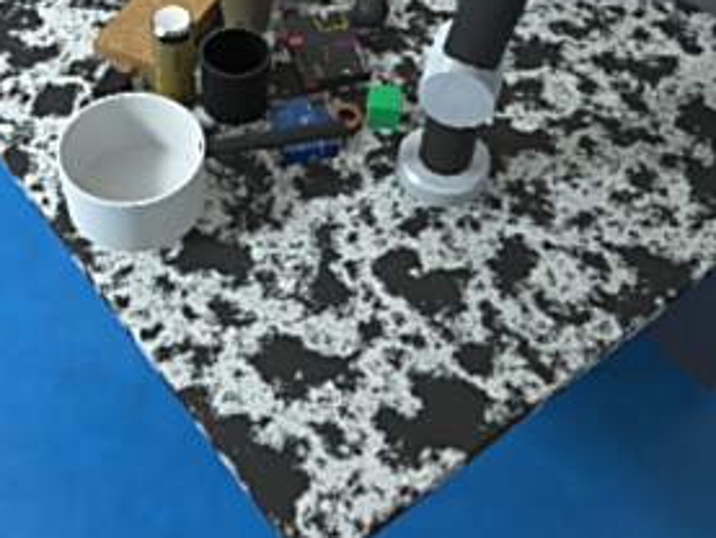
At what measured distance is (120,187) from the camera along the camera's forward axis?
126.2 centimetres

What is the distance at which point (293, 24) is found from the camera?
4.661 ft

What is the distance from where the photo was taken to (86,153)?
126.2 cm

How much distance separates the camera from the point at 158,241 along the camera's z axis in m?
1.211

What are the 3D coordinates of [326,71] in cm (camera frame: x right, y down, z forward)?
(-4.1, -26.2, 137.5)

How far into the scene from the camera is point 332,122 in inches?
46.93

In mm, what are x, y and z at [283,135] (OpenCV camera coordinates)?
(-86, -152, 1191)

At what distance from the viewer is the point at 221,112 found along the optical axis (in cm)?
132.0

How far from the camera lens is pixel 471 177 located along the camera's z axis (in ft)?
4.193

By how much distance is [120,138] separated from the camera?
1282 mm
